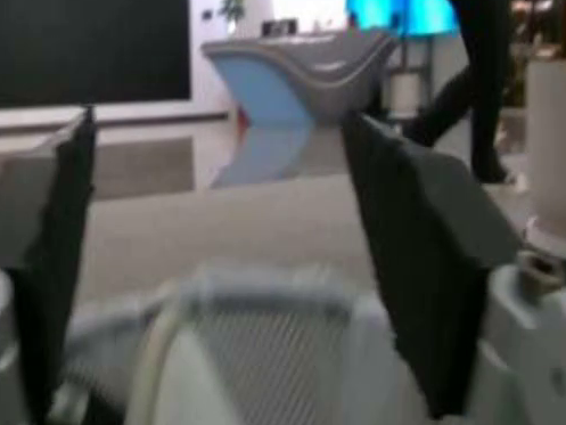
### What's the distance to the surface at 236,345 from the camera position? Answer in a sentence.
I'd estimate 26.9 cm.

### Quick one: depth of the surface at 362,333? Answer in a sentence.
It's roughly 24.0 cm from the lens.

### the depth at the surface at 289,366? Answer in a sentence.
The surface at 289,366 sits about 26.0 cm away.

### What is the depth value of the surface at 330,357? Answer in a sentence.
I'd say 25.2 cm.

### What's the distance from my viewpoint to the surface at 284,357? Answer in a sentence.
The camera is 26.1 cm from the surface at 284,357.

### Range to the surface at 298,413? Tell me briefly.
Roughly 25.9 cm.

